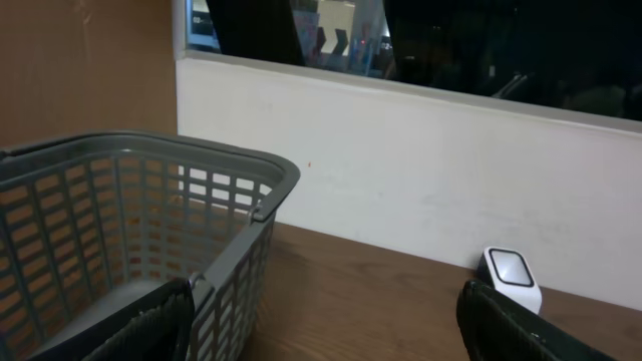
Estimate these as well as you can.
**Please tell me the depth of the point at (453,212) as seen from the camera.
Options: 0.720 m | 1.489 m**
0.720 m

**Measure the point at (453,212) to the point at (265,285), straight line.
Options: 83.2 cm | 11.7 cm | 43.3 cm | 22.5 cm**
43.3 cm

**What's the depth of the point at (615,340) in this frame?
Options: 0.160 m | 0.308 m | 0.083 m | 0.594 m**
0.594 m

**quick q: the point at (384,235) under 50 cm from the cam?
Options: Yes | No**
No

